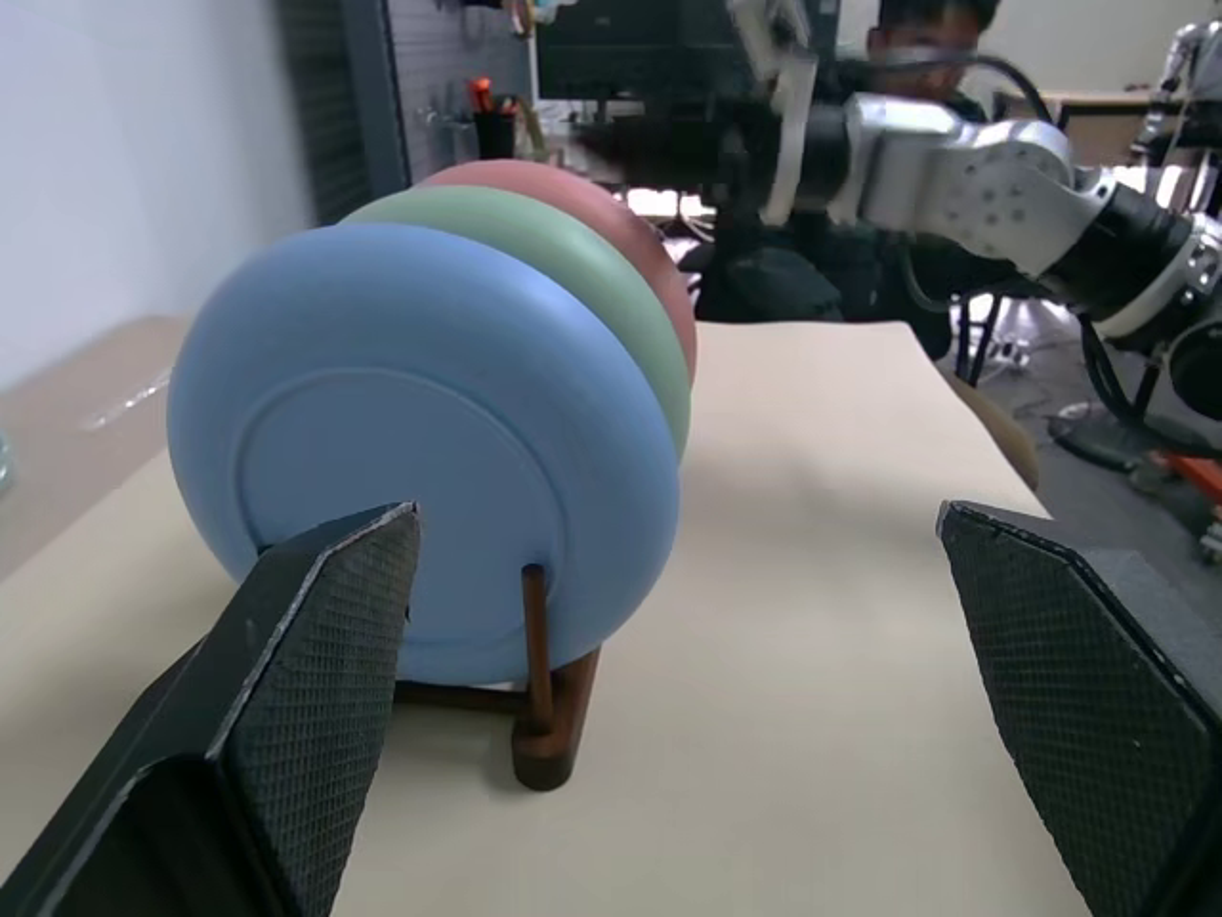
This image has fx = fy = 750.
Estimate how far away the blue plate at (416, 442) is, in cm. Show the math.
Real span ≈ 17.6 cm
Edge pixels: (201, 314), (652, 583)
Span in pixels = √((652 − 201)² + (583 − 314)²) = 525 px
Depth = focal length × real span / span in pixels = 750 × 17.6 / 525 = 25.1 cm
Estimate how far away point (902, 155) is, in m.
0.359
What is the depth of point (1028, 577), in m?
0.081
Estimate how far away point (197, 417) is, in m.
0.250
